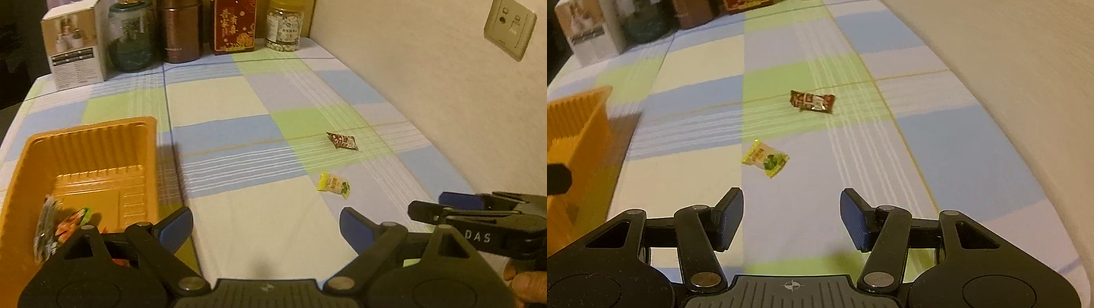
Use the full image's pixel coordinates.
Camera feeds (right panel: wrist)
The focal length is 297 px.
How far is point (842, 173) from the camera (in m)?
0.283
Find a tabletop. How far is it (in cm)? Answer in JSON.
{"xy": [931, 88], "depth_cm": 35.2}
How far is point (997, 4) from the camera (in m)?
0.241
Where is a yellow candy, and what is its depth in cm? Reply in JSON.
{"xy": [765, 158], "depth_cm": 31.2}
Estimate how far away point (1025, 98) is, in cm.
23.4
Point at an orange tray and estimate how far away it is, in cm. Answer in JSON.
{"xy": [568, 126], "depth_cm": 39.9}
